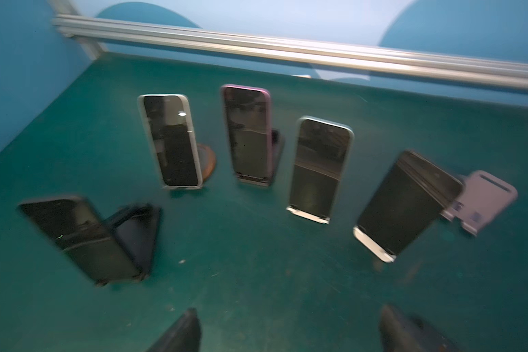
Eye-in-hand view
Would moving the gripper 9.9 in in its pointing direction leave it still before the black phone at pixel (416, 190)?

nope

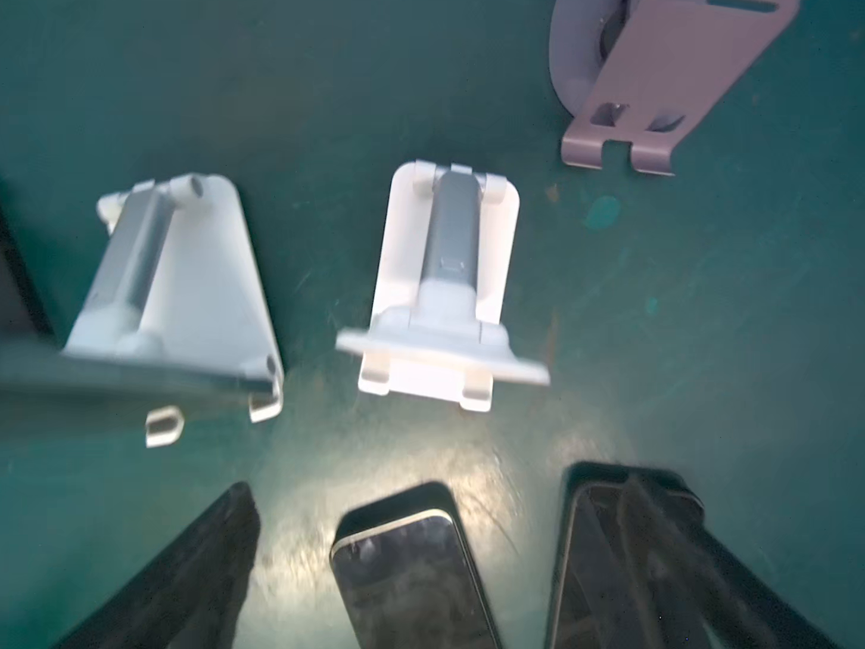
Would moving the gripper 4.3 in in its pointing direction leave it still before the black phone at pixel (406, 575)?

nope

